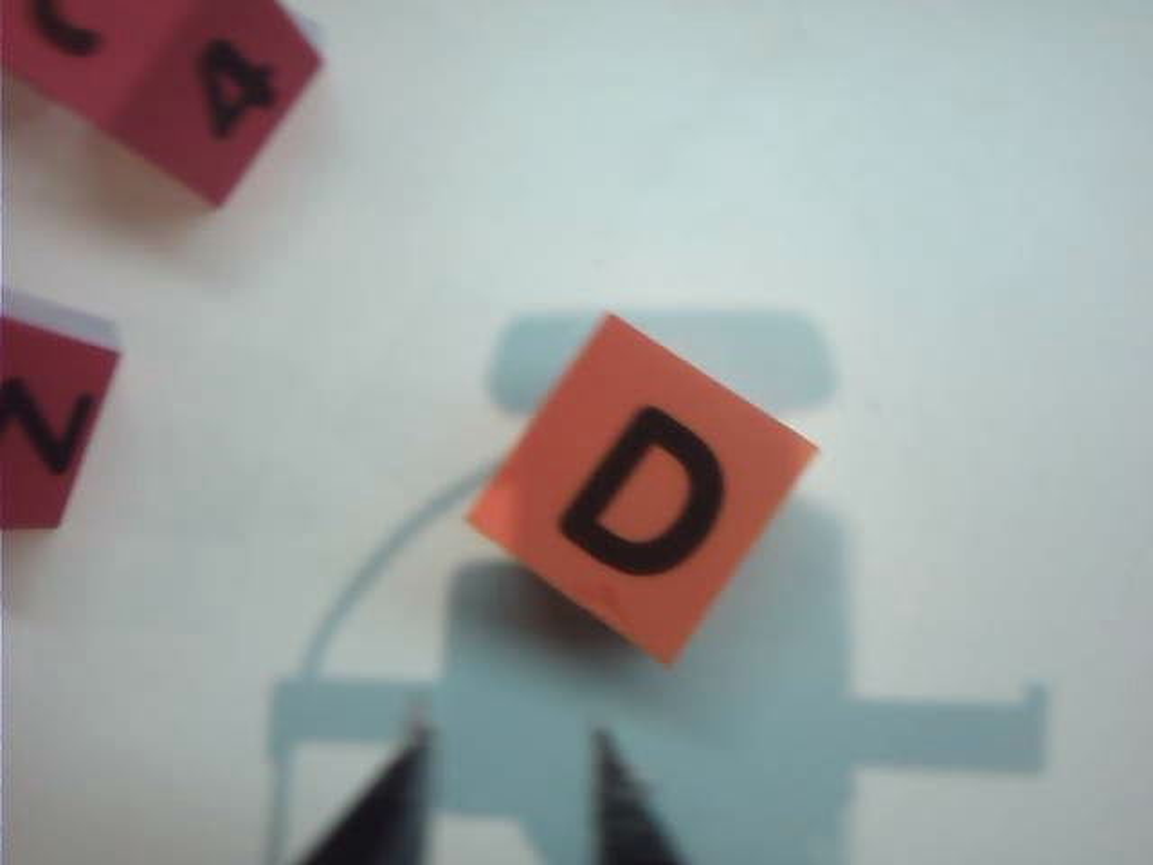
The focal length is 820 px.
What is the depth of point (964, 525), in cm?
20.2
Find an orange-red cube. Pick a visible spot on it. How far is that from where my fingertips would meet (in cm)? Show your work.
Where the fingertips would meet: pixel (510, 748), depth ≈ 9.6 cm
Orange-red cube: pixel (644, 483), depth ≈ 16.1 cm
Forward = object depth − fingertip depth = 16.1 − 9.6 = 6.5 cm
Right of the fingertips ≈ 2.0 cm
Down from the fingertips ≈ -2.7 cm
Straight-line distance = √(forward² + right² + down²) = √(6.5² + 2.0² + (-2.7)²) = 7.3 cm
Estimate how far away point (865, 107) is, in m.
0.215
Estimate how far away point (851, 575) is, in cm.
20.3
